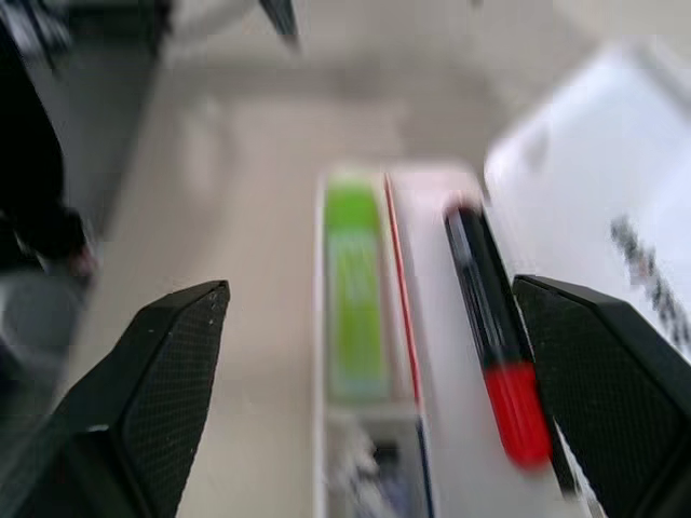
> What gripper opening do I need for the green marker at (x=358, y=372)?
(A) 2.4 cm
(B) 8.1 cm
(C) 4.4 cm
A
